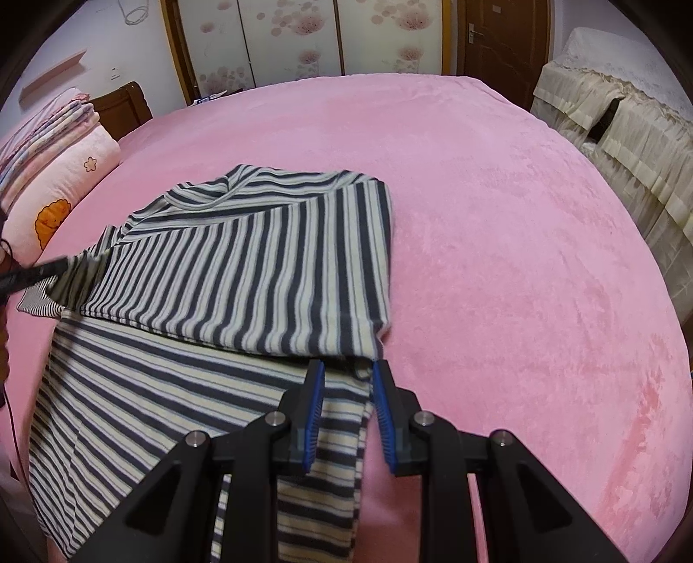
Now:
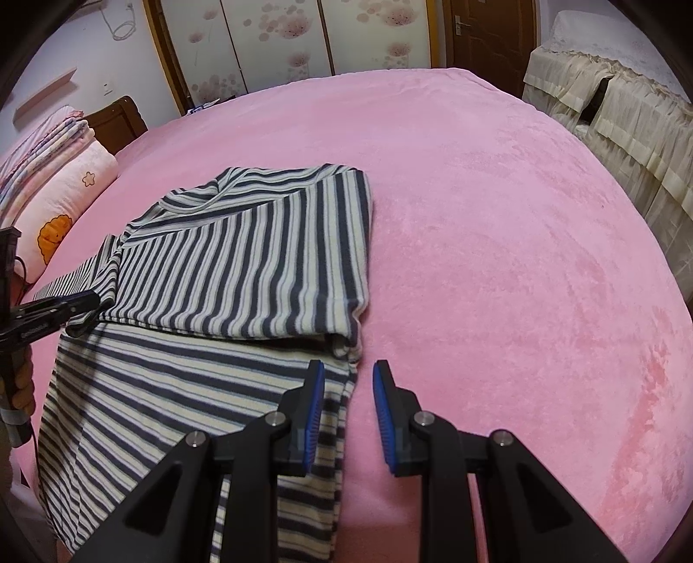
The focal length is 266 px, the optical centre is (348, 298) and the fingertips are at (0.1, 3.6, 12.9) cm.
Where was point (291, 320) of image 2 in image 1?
[313, 339]
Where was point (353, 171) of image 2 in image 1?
[375, 182]
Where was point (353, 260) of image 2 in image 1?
[376, 279]
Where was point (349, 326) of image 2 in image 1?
[375, 350]
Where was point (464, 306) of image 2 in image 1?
[482, 331]
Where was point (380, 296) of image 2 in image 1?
[401, 316]
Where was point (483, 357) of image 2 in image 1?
[498, 382]
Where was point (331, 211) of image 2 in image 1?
[353, 223]
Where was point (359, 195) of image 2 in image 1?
[381, 208]
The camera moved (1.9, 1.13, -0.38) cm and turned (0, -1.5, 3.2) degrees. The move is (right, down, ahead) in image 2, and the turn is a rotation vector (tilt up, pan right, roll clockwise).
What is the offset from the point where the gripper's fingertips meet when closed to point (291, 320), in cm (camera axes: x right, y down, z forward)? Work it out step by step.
Match in image 1: (313, 339)
Lens distortion: small
With the camera's turn undone = (313, 339) rotated by (0, 1.5, -3.2) degrees = (322, 341)
Parallax in x = 322 − 291 = 31 px
Pixels from centre = 322 − 348 = -26 px
Depth = (focal length × move right − pixels from centre × move ahead) / parallax = (266 × 1.9 − (-26) × (-0.38)) / 31 = (505.4 − 9.88) / 31 = 495.52 / 31 = 16.0 cm
Right of the camera = (x − centre x) × depth / focal length = (291 − 348) × 16.0 / 266 = -3.4 cm
Down from the camera = (y − centre y) × depth / focal length = (320 − 298) × 16.0 / 266 = 1.3 cm
From the fingertips = (right, down, depth) − fingertips = (-3.4, 1.3, 16.0) − (0.1, 3.6, 12.9) = (-3.5, -2.3, 3.1) cm
Between the fingers? no
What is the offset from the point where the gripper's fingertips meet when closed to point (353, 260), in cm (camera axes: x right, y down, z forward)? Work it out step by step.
Match in image 1: (376, 279)
Lens distortion: small
With the camera's turn undone = (376, 279) rotated by (0, 1.5, -3.2) degrees = (382, 277)
Parallax in x = 382 − 353 = 29 px
Pixels from centre = 382 − 348 = 34 px
Depth = (focal length × move right − pixels from centre × move ahead) / parallax = (266 × 1.9 − 34 × (-0.38)) / 29 = (505.4 − (-12.92)) / 29 = 518.32 / 29 = 17.9 cm
Right of the camera = (x − centre x) × depth / focal length = (353 − 348) × 17.9 / 266 = 0.3 cm
Down from the camera = (y − centre y) × depth / focal length = (260 − 298) × 17.9 / 266 = -2.6 cm
From the fingertips = (right, down, depth) − fingertips = (0.3, -2.6, 17.9) − (0.1, 3.6, 12.9) = (0.2, -6.2, 5.0) cm
Between the fingers? no
